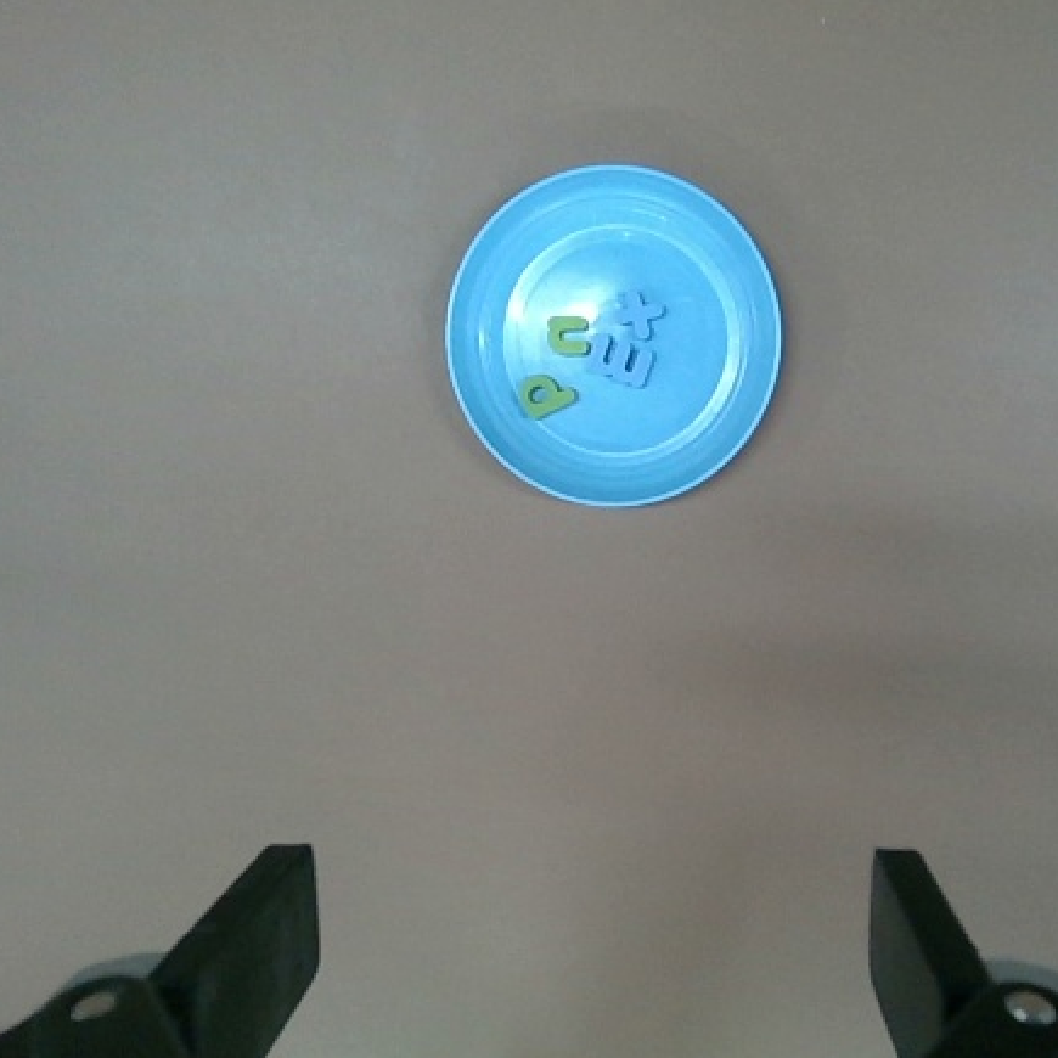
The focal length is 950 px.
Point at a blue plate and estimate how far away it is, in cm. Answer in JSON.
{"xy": [614, 305], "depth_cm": 57.4}
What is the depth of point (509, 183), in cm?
56.7
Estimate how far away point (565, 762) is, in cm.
63.1
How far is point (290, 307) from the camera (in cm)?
57.9
